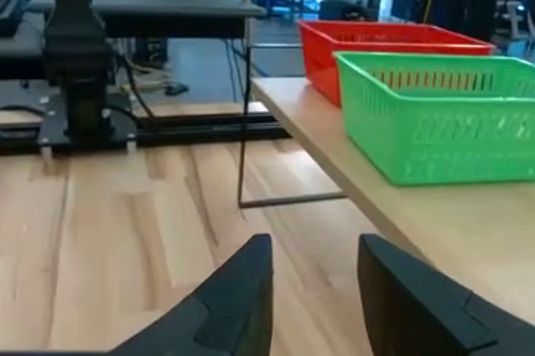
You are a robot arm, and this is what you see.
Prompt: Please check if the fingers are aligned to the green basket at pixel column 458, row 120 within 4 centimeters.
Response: no

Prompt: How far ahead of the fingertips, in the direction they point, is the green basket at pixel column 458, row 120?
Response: That'd be 6.1 inches.

